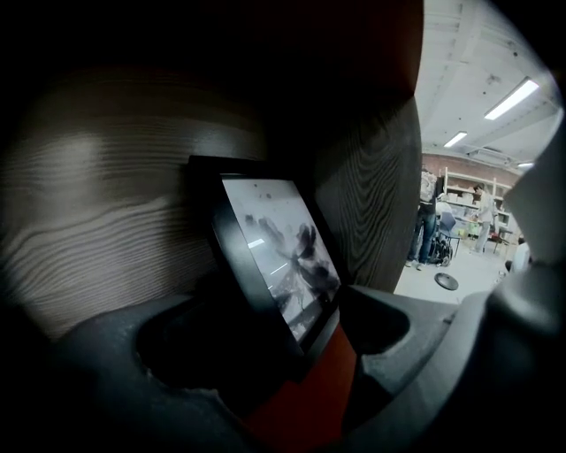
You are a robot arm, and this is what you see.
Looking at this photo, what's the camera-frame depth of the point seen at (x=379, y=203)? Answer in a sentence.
The depth is 105 mm.
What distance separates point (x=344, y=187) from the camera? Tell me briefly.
Roughly 125 mm.
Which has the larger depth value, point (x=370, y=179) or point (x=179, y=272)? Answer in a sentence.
Point (x=370, y=179) is more distant.
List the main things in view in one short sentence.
A framed picture in a wood-grain compartment, gripper fingers, and a room with people, shelves and ceiling lights.
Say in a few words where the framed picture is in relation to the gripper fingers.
Between the gripper fingers
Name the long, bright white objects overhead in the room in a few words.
Ceiling lights
